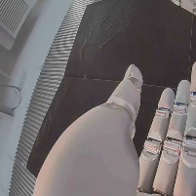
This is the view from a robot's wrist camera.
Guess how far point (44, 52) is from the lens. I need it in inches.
62.6 in

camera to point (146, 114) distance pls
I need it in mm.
694 mm

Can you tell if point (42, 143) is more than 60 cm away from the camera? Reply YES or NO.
YES

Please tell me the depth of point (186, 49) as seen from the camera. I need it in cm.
66.6 cm

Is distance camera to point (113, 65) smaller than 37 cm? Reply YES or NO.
NO

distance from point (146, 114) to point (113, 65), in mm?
378 mm

